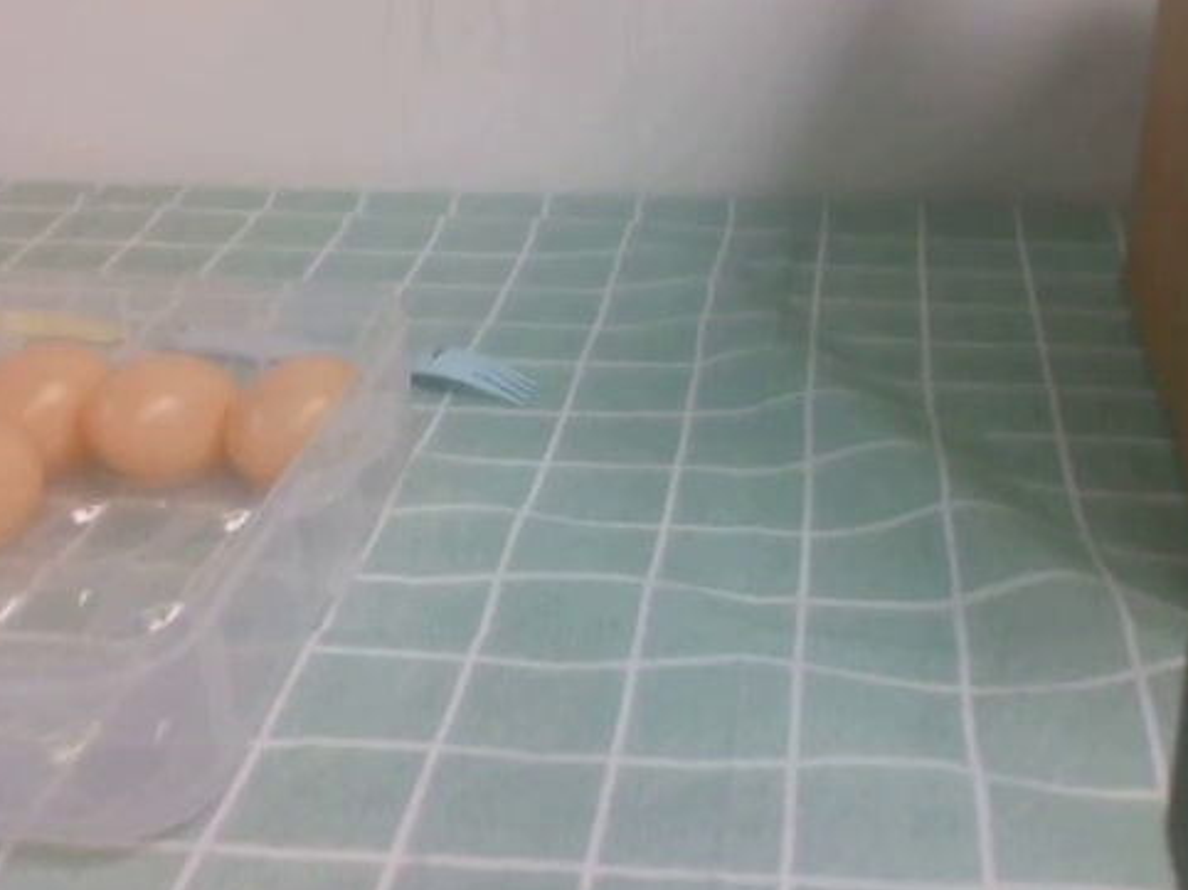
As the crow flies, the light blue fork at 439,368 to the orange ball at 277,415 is 10.3 cm.
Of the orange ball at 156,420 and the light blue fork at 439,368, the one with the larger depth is the light blue fork.
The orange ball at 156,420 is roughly 4.3 cm across.
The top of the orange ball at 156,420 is 4.3 cm above the table.
